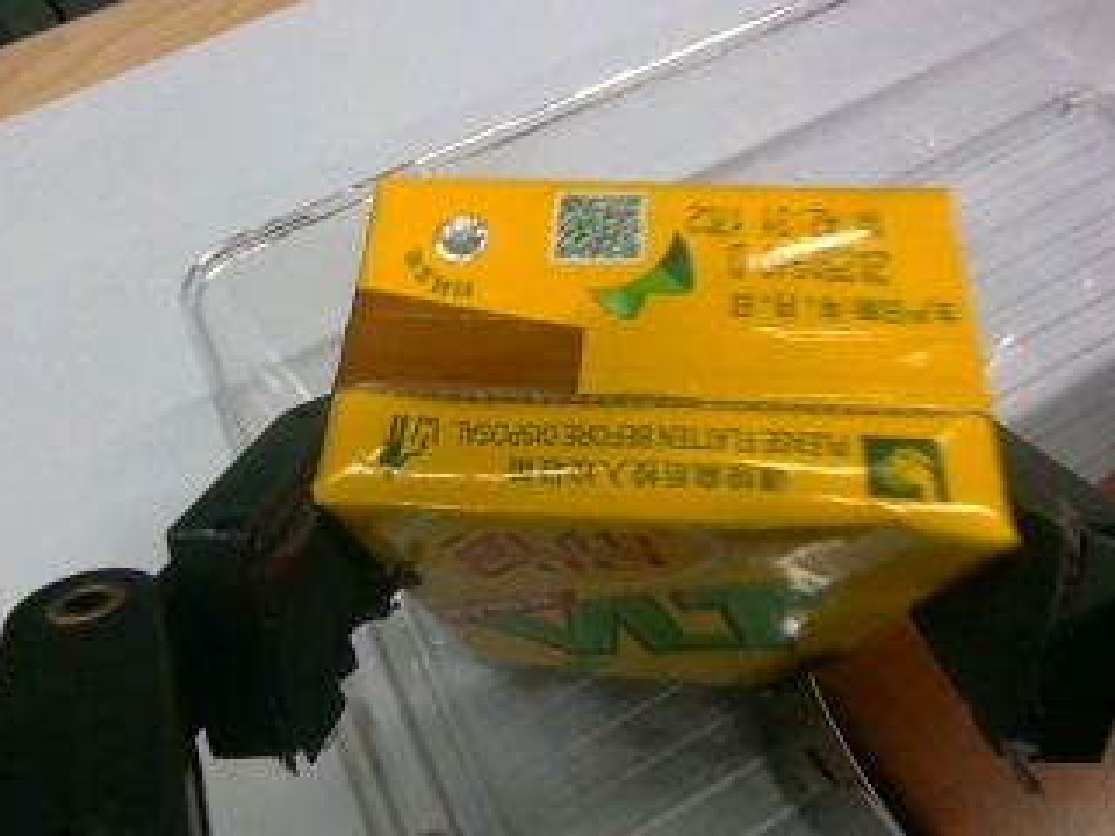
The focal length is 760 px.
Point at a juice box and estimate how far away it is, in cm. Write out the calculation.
Location: (663, 447)
Opposite edges: (334, 424), (995, 439)
Apparent span = sqrt((995 - 334)^2 + (439 - 424)^2) = 661 px
True span: about 6.1 cm
Depth = focal length * true span / apparent span = 760 * 6.1 / 661 = 7.0 cm
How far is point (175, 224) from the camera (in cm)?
23.8
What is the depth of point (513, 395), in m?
0.072
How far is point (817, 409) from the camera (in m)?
0.069
